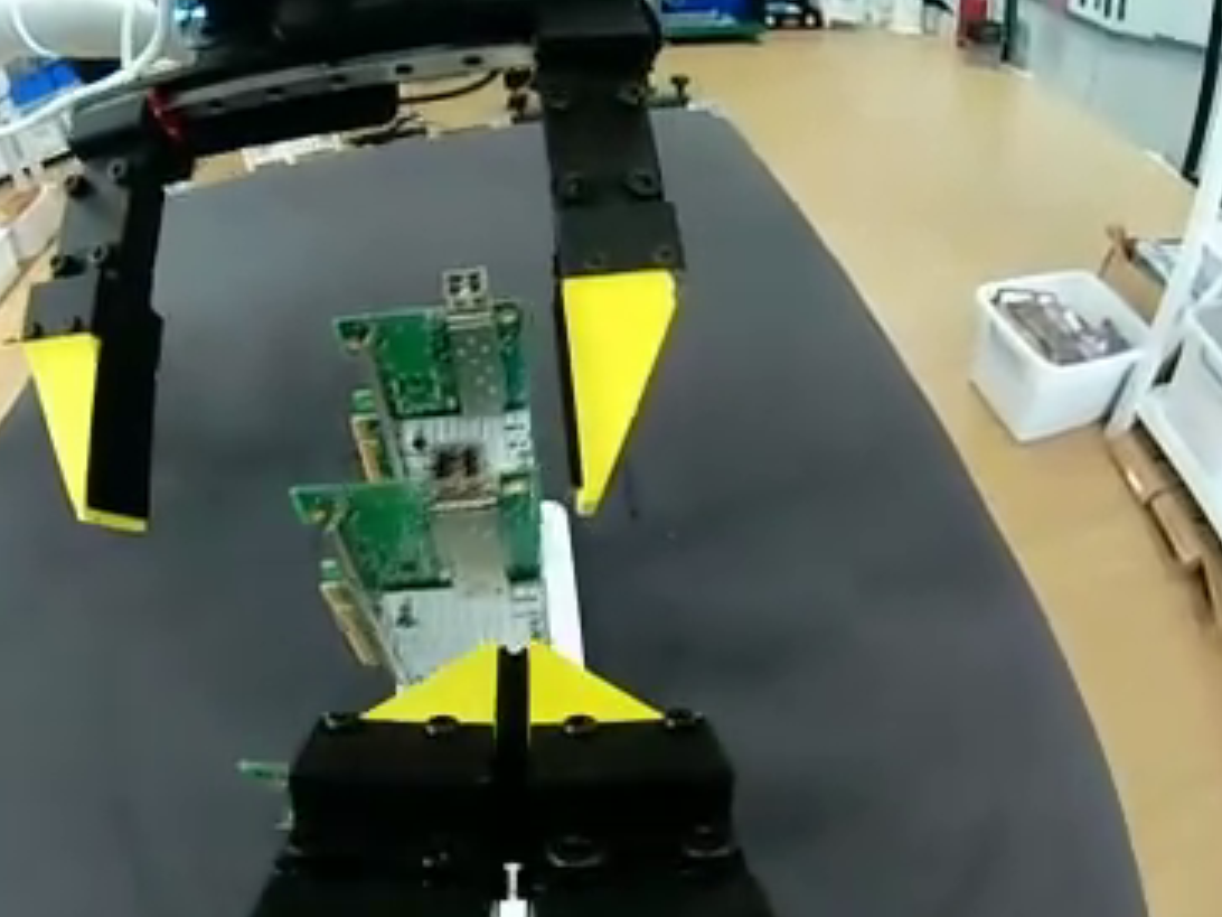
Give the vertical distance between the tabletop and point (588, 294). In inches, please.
around 8.3 inches
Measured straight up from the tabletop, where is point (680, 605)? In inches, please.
around 0.0 inches
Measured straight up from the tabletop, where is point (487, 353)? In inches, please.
around 5.2 inches
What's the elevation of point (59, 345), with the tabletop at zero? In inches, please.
around 8.5 inches
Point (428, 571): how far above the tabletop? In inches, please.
around 4.3 inches
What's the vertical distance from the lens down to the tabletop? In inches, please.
around 10.8 inches
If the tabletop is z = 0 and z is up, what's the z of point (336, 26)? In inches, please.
around 9.9 inches
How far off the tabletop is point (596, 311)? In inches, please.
around 8.2 inches
